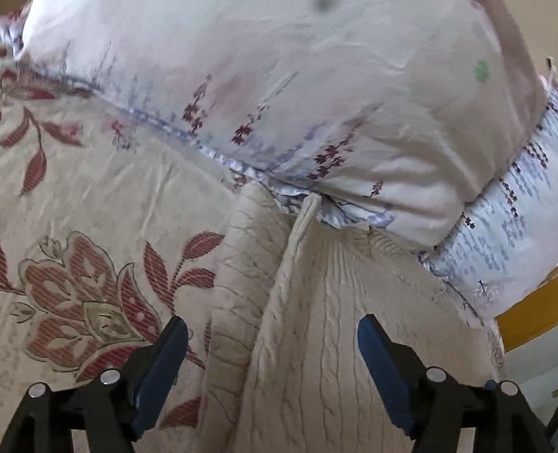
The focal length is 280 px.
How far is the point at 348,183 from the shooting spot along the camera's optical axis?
222mm

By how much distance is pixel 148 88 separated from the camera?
0.156m

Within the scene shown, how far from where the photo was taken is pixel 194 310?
0.459 feet

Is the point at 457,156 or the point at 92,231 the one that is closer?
the point at 92,231

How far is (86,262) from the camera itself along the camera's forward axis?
11.4cm

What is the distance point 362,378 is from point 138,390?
0.164 meters

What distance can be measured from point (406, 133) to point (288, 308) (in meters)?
0.153

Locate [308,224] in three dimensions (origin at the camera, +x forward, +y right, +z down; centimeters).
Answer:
(19.4, 2.0, -0.2)

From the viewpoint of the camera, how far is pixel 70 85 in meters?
0.161

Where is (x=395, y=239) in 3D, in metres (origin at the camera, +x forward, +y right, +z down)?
(0.275, 0.122, 0.012)

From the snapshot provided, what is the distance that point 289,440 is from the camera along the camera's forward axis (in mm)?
114

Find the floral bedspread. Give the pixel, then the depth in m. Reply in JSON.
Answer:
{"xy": [47, 244], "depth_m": 0.104}

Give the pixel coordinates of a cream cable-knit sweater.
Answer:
(312, 362)

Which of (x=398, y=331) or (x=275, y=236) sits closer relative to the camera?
(x=275, y=236)

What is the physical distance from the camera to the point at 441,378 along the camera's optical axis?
0.065 metres

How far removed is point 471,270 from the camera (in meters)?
0.370

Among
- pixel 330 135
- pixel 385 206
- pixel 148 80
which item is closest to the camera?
pixel 148 80

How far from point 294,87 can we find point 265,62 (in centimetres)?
2.5

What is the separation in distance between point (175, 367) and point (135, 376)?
2.2 centimetres
